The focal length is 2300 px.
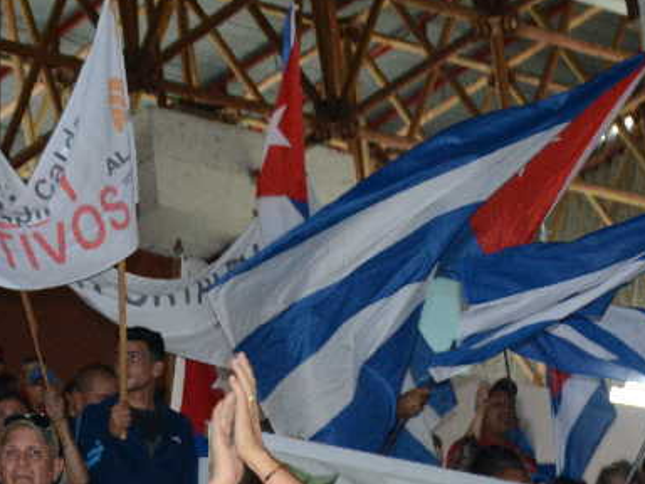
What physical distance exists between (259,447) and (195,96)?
1516 cm

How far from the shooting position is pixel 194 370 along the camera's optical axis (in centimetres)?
1040

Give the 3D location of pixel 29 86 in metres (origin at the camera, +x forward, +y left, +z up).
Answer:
(18.10, 2.29, 1.21)

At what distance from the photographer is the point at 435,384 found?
29.6ft

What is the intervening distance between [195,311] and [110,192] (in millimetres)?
1938

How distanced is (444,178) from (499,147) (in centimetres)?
30

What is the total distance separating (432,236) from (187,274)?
1820 mm

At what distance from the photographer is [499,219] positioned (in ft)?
28.9

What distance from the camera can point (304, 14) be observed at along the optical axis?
1990 cm

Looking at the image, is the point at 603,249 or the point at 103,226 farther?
the point at 603,249

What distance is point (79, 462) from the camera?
7.64 m

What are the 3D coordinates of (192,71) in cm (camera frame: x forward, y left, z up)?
(1923, 108, 141)

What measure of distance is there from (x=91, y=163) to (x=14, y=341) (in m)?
9.25

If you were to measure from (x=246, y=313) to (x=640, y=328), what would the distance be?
2765mm

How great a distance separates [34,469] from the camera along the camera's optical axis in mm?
6827

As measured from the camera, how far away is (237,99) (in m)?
19.1

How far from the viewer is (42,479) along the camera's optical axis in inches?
269

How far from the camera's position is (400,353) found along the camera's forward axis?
8.52 m

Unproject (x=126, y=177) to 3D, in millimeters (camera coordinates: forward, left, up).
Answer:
(7724, 654, 215)
